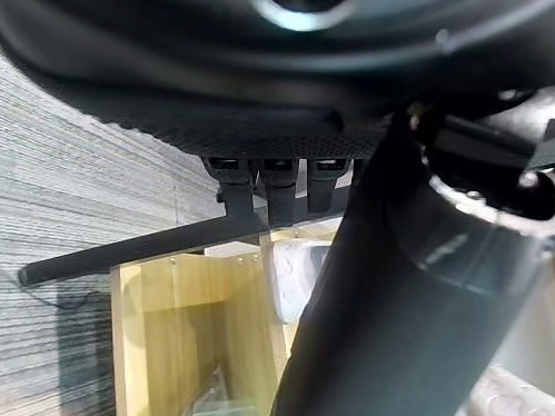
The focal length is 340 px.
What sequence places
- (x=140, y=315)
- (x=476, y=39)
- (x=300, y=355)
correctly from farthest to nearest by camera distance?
(x=140, y=315)
(x=300, y=355)
(x=476, y=39)

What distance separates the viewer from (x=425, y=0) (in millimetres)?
44

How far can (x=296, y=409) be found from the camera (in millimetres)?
71

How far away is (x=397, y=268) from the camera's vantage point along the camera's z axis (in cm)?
4.9

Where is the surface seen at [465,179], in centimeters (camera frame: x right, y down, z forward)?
(3.2, -0.5, 5.4)

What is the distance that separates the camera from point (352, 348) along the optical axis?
0.187ft

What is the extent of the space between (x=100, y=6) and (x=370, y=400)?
7.5 cm

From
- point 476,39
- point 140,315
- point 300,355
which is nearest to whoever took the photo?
point 476,39

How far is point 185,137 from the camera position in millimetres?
75

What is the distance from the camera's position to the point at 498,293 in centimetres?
4.6

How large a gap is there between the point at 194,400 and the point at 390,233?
46.8cm

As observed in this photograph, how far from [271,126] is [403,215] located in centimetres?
3.2

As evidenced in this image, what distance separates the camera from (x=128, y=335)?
376 millimetres

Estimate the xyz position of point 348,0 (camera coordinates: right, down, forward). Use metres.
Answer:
(0.010, -0.028, 0.045)

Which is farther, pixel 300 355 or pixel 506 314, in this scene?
pixel 300 355

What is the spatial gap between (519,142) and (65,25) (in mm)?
69

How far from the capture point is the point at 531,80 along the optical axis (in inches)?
1.92

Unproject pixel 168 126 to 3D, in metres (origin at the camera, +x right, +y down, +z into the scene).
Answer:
(-0.021, -0.016, 0.069)

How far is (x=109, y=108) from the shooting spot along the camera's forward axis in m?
0.063

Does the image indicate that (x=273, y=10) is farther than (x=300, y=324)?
No

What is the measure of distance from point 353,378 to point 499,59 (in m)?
0.057

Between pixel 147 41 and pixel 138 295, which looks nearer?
pixel 147 41

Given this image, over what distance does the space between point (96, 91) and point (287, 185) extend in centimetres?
9.5
